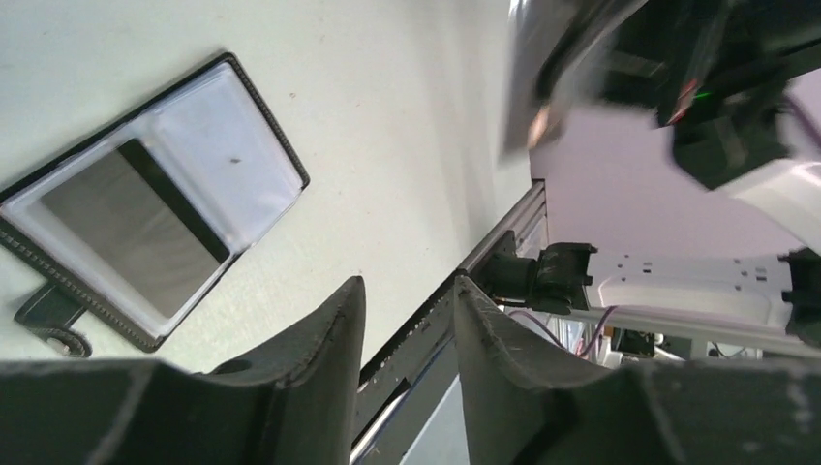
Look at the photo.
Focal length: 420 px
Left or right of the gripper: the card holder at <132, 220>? left
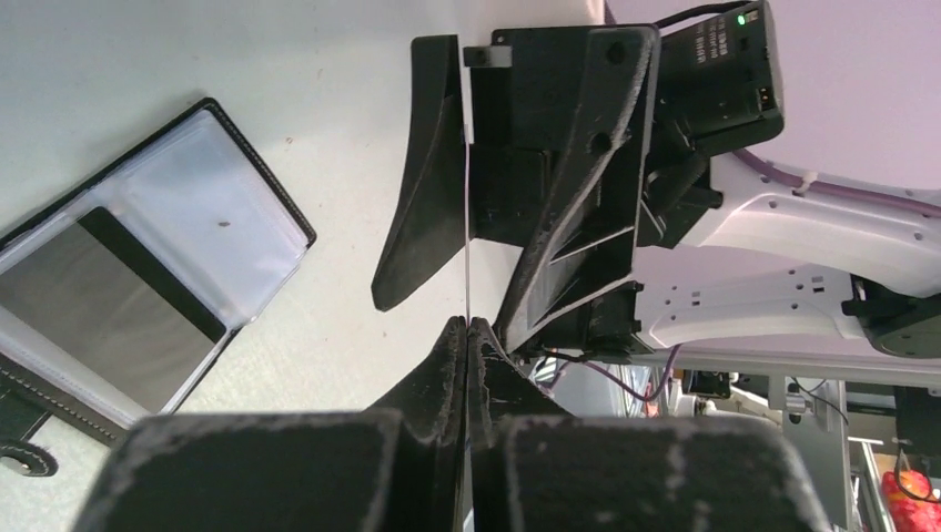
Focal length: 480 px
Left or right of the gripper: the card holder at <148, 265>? left
